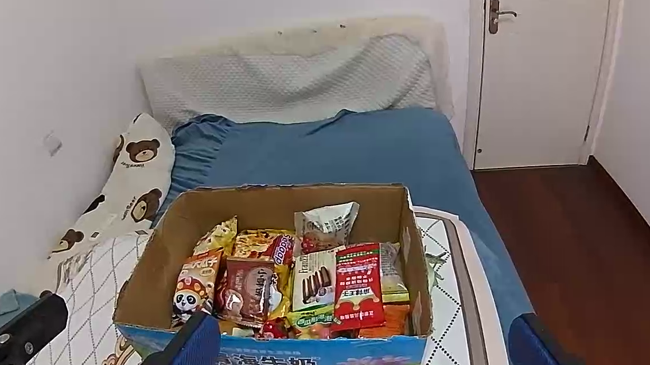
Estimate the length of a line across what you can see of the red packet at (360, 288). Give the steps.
True span ≈ 5.8 cm
Edges: (334, 290), (381, 287)
Span in the image = √((381 − 334)² + (290 − 287)²) = 47 px
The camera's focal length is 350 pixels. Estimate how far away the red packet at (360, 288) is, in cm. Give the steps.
Distance = focal length × true span ÷ span in the image = 350 × 5.8 ÷ 47 = 43.2 cm
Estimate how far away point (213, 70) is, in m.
1.489
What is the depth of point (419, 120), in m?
1.596
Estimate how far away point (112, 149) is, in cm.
129.0
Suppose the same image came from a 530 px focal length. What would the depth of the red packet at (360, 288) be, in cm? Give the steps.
Distance = focal length × true span ÷ span in the image = 530 × 5.8 ÷ 47 = 65.4 cm
